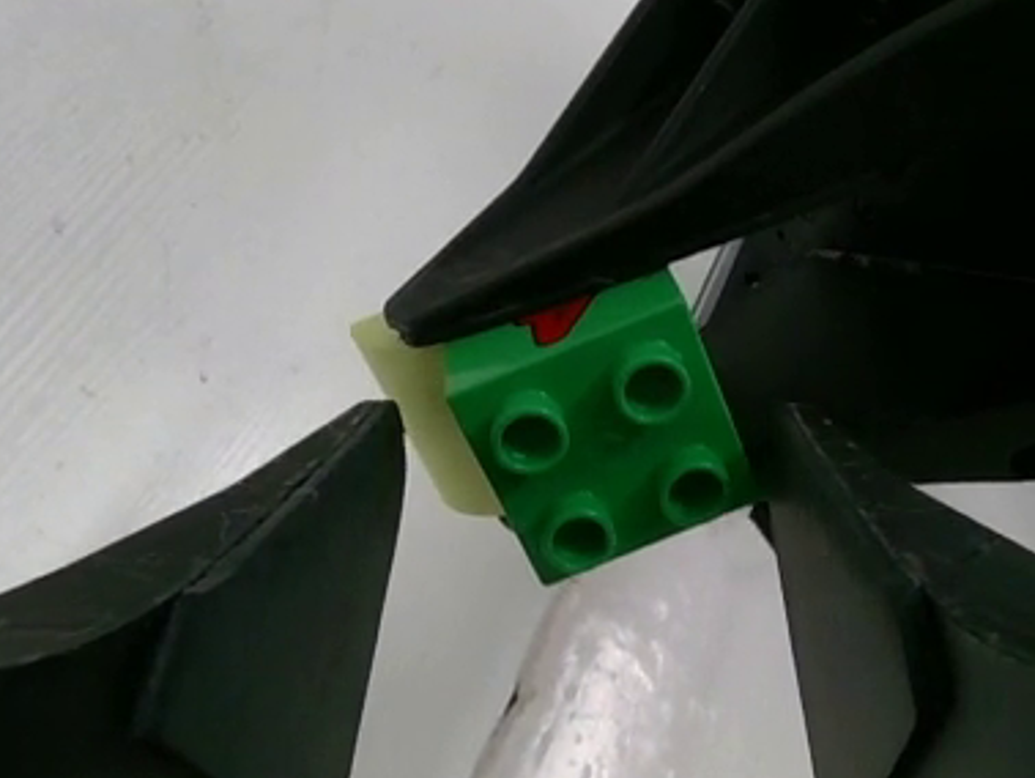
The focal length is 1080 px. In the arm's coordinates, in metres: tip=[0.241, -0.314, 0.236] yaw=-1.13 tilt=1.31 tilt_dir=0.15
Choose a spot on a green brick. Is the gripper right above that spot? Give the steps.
Green brick: pixel (598, 431)
Spot straight below the gripper: (13, 527)
Offset right in the picture ≈ -0.009 m, after correcting for the viewing angle (in raw pixels, the point is right of the landing spot)
Offset up in the picture ≈ -0.003 m
Picture right, in the arm's axes = (cos(yaw), sin(yaw)) = (cos(-1.13), sin(-1.13)) = (0.427, -0.904)
Picture up, in the arm's axes = (-sin(yaw), cos(yaw)) = (0.904, 0.427)
Move = offset right * picture right + offset up * picture up = -0.009 * (0.427, -0.904) + (-0.003) * (0.904, 0.427) = (-0.007, 0.007) m
Target = tip + move = (0.241, -0.314) + (-0.007, 0.007) = (0.234, -0.307) m
Distance to move = sqrt((-0.007)^2 + 0.007^2) = 0.010 m
Lined up (within 0.02 m)? 0.010 < 0.02, so yes
